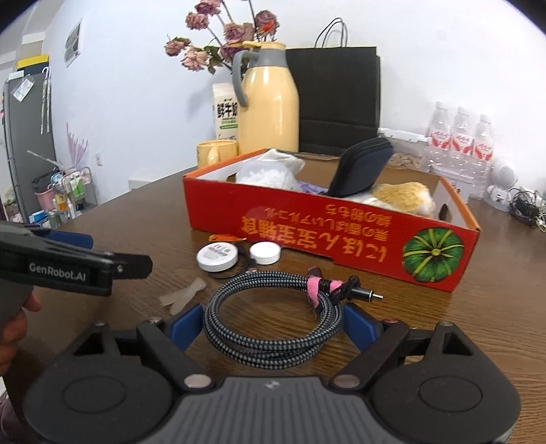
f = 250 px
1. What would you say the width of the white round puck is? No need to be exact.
4 cm.
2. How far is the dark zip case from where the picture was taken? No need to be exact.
25 cm.
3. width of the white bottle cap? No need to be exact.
3 cm.
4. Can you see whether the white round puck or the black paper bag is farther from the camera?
The black paper bag.
